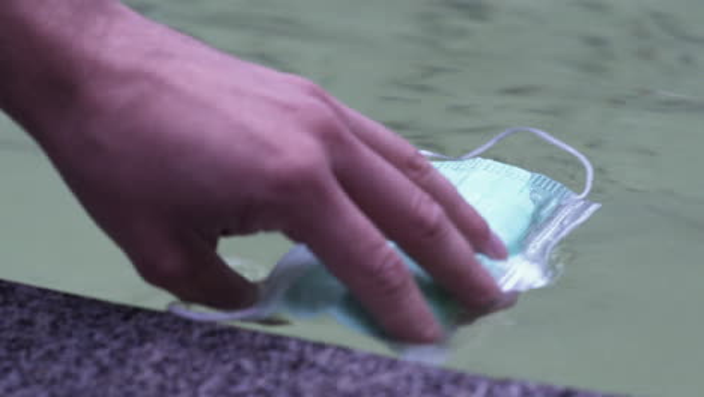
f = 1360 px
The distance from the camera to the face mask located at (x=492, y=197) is 20 in.
